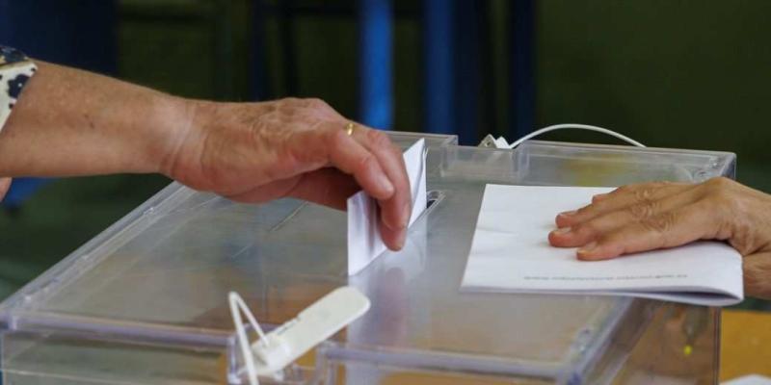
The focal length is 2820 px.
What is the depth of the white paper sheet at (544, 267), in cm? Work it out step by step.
Edge pixels: (472, 236), (740, 253)
True size ~ 14.1 cm
Size in pixels = sqrt((740 - 472)**2 + (253 - 236)**2) = 269 px
Depth = focal length * true size / size in pixels = 2820 * 14.1 / 269 = 147.8 cm
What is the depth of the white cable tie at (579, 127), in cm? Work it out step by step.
Edge pixels: (509, 146), (645, 145)
True size ~ 8.1 cm
Size in pixels = sqrt((645 - 509)**2 + (146 - 145)**2) = 136 px
Depth = focal length * true size / size in pixels = 2820 * 8.1 / 136 = 168.0 cm
